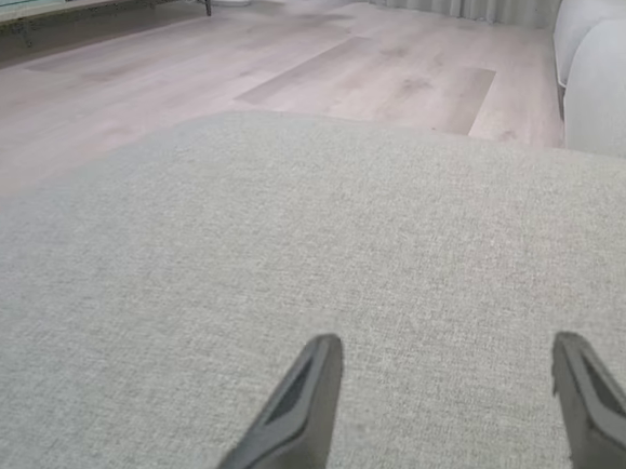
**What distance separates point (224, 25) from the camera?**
2.75 m.

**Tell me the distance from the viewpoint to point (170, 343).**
0.22 m.

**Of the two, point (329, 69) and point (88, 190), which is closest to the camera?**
Point (88, 190).

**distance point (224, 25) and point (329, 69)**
0.85 m.

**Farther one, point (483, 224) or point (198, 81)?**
Point (198, 81).

